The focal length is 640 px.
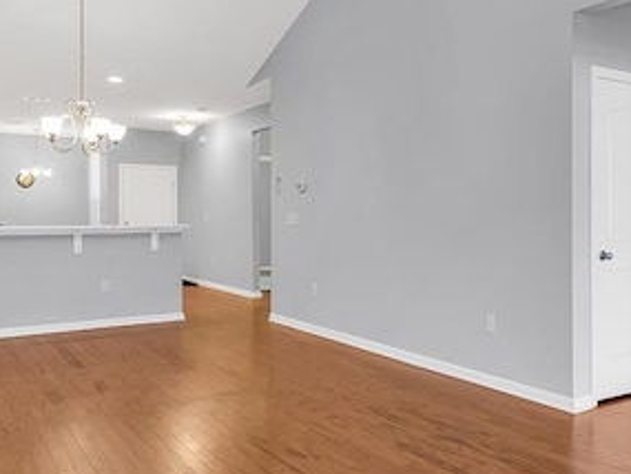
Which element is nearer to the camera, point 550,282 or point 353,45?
point 550,282

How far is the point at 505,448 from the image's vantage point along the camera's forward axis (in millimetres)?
3150

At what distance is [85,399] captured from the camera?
404 centimetres

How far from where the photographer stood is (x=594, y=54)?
3741 mm

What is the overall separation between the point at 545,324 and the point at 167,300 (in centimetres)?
439

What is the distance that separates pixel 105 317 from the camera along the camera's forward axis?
6.68 meters

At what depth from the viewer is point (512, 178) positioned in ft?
13.2

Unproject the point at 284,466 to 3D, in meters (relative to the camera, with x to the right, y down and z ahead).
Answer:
(-0.14, 1.04, 2.95)

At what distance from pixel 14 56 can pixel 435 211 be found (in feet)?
16.2

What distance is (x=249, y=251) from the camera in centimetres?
901

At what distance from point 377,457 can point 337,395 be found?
1.06 meters

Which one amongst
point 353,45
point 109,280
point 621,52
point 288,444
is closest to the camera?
point 288,444

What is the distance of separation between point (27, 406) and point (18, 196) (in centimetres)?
833

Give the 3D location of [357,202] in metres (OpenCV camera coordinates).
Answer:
(0.37, -0.30, 5.53)

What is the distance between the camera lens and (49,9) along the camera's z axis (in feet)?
19.7

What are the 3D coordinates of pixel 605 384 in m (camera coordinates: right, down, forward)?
(1.78, 0.90, 3.91)

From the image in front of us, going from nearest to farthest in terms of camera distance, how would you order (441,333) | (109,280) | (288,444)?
(288,444)
(441,333)
(109,280)

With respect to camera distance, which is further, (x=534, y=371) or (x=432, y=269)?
(x=432, y=269)

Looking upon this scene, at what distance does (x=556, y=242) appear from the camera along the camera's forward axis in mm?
3732

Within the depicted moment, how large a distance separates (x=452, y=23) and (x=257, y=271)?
5.37 meters

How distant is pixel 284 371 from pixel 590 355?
2.11m

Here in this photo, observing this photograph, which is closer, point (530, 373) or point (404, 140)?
point (530, 373)

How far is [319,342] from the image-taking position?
229 inches
